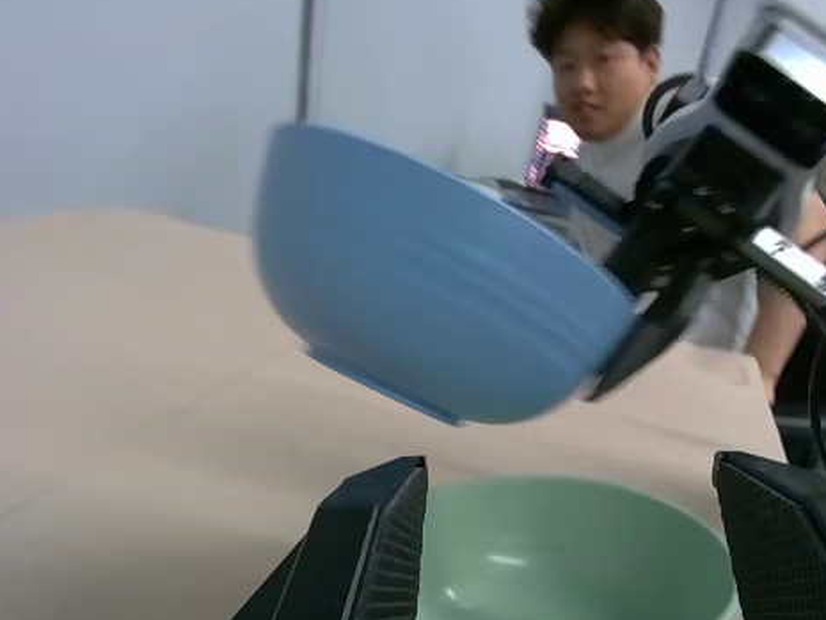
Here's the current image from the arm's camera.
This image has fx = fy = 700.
Tell me how long the blue bowl is, end to end. Measure in m. Answer in JSON.

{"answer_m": 0.111}

Find the distance between the blue bowl and the camera. Measure in m. Answer in JSON.

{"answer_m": 0.187}

